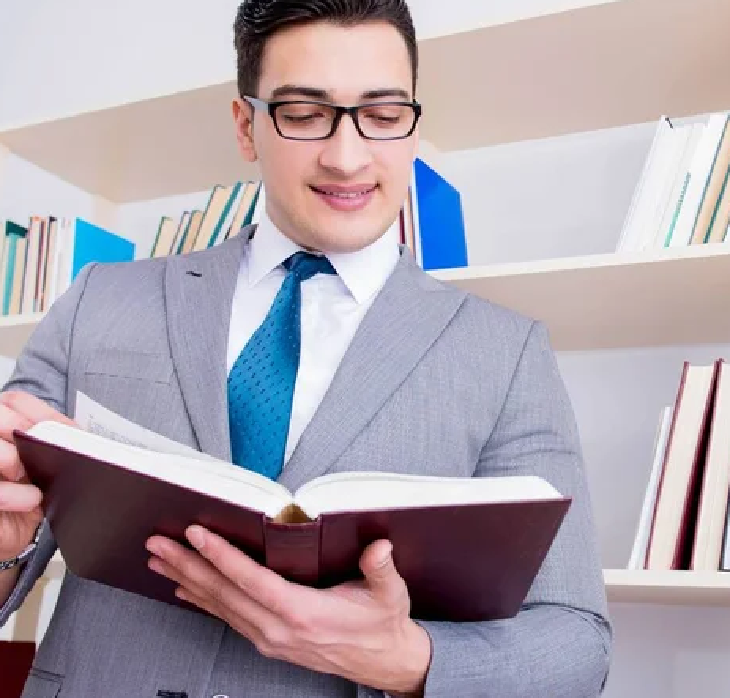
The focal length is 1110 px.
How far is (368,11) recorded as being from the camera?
1.33m

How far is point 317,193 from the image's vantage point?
4.25ft

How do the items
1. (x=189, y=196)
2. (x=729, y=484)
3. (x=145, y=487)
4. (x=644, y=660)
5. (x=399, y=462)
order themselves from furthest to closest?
(x=189, y=196), (x=644, y=660), (x=729, y=484), (x=399, y=462), (x=145, y=487)

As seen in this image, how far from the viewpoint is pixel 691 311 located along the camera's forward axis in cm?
182

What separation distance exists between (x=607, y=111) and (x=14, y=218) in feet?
5.15

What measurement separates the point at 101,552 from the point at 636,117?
146 cm

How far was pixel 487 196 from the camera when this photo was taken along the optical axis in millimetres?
2231

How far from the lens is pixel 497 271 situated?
1.77m

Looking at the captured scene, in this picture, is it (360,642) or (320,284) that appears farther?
(320,284)

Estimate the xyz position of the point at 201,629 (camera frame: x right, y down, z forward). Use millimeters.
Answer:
(-164, 281, 1101)

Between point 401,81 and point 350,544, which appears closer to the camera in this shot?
point 350,544

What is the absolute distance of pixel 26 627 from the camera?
7.94 ft

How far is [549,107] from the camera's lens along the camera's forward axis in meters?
2.09

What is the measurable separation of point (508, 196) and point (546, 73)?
308 millimetres

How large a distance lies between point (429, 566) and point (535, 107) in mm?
1366

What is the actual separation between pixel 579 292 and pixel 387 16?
0.63m

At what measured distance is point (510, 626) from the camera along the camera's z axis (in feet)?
3.48

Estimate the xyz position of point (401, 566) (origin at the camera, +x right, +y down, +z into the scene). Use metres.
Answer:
(0.03, 0.18, 0.90)

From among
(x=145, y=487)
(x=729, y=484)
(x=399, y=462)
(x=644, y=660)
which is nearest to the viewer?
(x=145, y=487)

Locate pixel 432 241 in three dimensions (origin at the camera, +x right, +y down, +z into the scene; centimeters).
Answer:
(12, -19, 192)

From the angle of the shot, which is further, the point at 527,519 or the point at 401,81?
the point at 401,81

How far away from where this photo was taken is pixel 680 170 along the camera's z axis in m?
1.72

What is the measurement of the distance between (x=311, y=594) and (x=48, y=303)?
1.48 m
